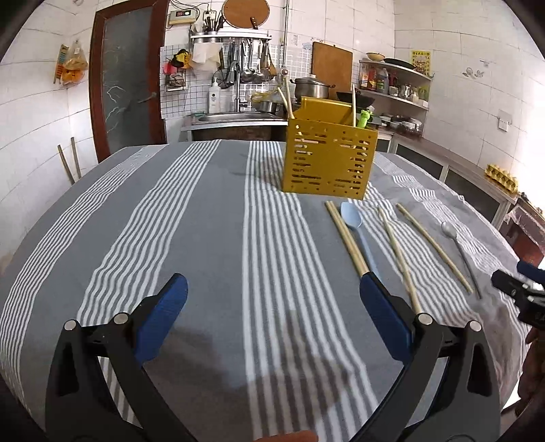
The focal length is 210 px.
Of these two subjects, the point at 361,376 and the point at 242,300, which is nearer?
the point at 361,376

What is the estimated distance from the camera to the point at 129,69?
0.994m

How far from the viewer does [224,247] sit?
23.5 cm

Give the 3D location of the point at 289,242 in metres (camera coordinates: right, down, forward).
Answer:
(0.020, 0.030, 0.249)

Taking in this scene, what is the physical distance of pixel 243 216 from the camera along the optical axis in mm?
289

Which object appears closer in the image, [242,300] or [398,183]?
[242,300]

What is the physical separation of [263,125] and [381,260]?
1.094 metres

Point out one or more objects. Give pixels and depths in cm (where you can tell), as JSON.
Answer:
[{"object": "sink", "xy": [235, 117]}, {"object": "yellow slotted holder", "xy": [328, 161], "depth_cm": 32.5}, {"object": "dark grey spoon", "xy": [457, 245]}, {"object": "light blue spoon", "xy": [358, 231], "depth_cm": 27.1}]

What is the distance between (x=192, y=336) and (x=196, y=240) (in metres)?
0.124

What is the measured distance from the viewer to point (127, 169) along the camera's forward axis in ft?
1.355

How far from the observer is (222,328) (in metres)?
0.151

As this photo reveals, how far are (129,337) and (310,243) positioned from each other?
0.218 metres

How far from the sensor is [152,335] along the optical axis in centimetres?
6.7

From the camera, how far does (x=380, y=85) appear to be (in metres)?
1.501

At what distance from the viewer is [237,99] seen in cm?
132.9

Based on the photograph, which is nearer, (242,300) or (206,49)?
(242,300)

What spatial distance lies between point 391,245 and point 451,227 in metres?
0.153

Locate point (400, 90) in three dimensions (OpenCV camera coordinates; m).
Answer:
(1.181, -1.171, 1.414)
